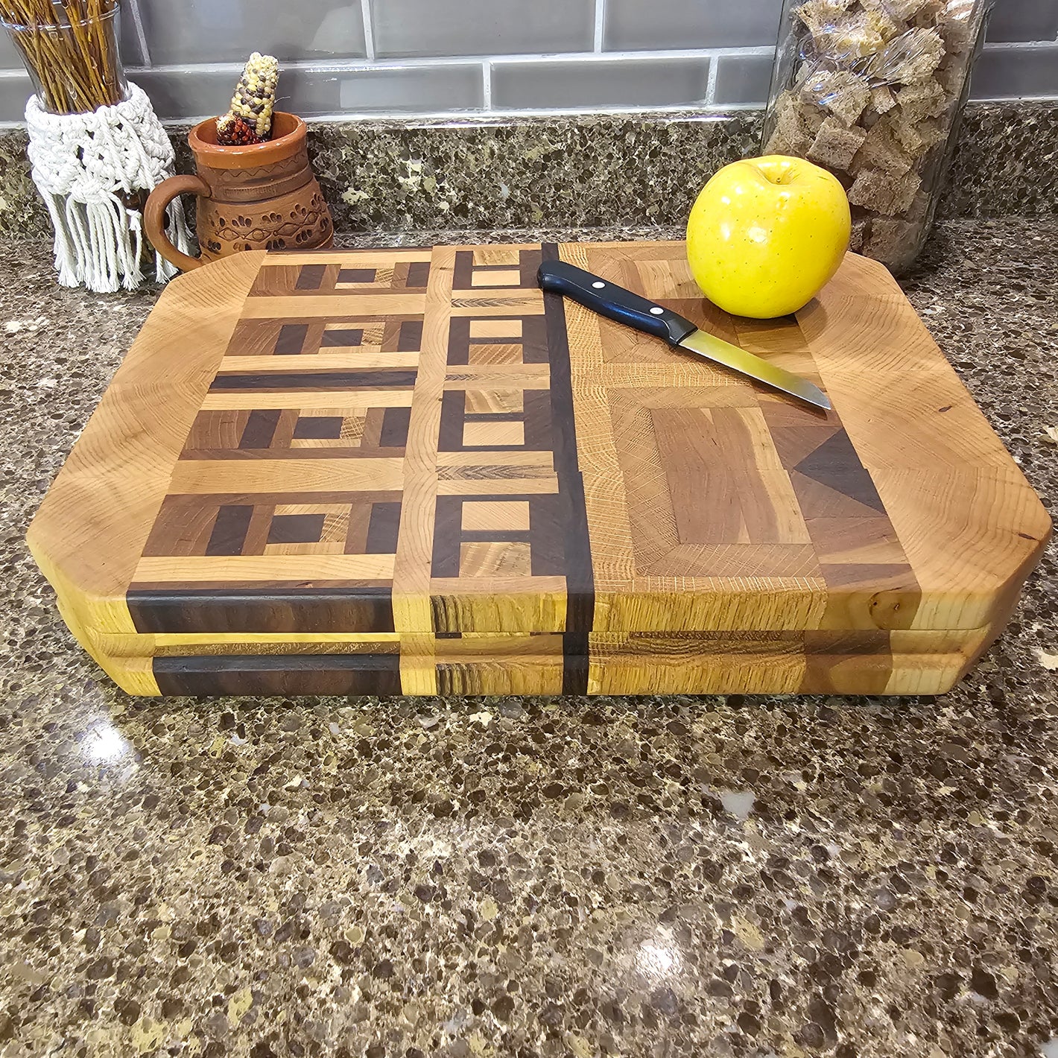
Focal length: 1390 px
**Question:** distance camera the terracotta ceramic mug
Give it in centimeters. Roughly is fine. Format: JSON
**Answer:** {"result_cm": 83}

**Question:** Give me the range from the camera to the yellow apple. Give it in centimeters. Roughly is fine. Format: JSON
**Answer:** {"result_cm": 70}

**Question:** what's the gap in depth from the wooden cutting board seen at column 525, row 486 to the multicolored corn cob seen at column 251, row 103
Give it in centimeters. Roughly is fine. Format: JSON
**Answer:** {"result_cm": 19}

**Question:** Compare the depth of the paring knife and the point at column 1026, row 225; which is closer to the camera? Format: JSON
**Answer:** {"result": "paring knife"}

